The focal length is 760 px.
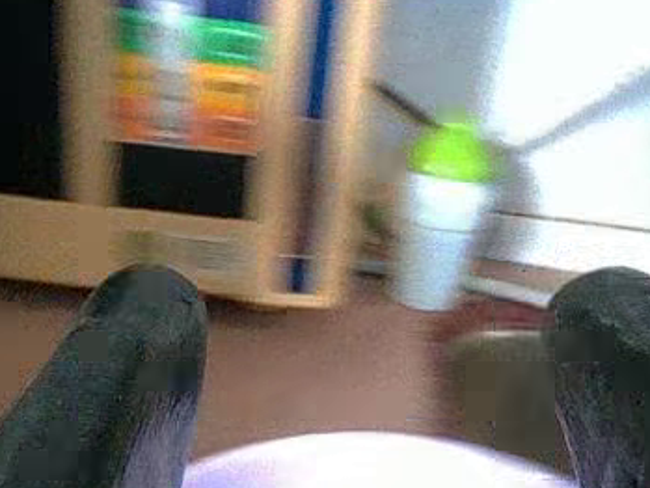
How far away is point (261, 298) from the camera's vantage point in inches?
14.69

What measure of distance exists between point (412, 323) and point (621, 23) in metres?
0.24

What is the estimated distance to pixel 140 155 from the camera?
0.35 m

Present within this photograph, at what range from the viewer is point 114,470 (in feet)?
0.20

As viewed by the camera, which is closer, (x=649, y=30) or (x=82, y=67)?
(x=82, y=67)

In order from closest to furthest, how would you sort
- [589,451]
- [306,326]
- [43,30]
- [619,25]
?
1. [589,451]
2. [43,30]
3. [306,326]
4. [619,25]

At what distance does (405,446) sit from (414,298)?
9.63 inches

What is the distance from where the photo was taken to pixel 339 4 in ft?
1.07

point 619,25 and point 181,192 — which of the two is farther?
point 619,25

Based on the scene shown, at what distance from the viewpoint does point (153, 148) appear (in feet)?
1.13

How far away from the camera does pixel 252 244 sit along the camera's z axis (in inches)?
14.29

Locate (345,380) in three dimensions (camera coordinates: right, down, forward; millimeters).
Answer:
(9, 66, 359)

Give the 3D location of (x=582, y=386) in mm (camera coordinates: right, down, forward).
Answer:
(31, 17, 91)

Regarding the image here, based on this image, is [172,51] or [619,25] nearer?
[172,51]

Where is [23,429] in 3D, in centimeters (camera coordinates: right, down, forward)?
(-2.7, 1.6, 6.5)

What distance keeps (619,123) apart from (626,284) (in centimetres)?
44.7

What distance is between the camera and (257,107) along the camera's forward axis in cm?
34.0

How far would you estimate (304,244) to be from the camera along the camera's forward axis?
0.36 metres

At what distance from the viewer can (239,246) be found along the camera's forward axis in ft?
1.19

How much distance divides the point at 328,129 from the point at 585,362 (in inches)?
10.43

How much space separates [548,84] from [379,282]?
17.3 centimetres

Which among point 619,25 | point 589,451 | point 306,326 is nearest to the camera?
point 589,451

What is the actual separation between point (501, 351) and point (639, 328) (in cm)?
37.0
